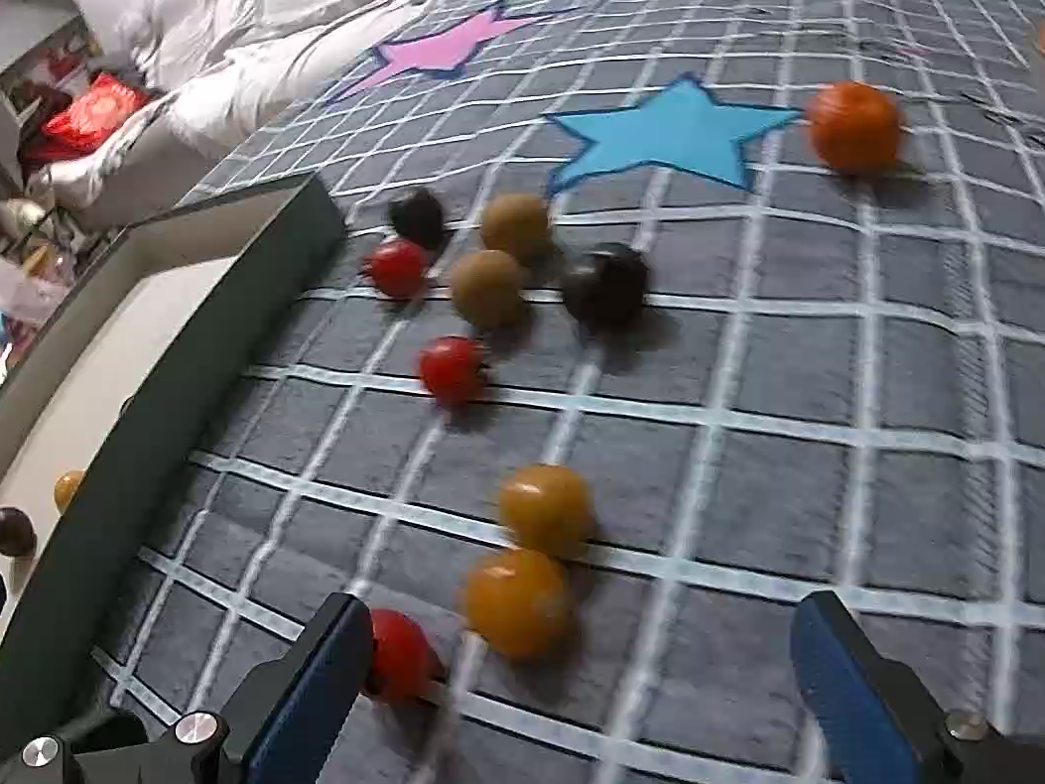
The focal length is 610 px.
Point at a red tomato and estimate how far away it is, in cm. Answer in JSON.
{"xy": [402, 656], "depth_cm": 12.3}
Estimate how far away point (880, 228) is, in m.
0.182
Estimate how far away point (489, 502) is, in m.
0.158
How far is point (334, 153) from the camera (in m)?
0.347
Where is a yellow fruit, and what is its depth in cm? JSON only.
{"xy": [518, 603], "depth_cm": 12.0}
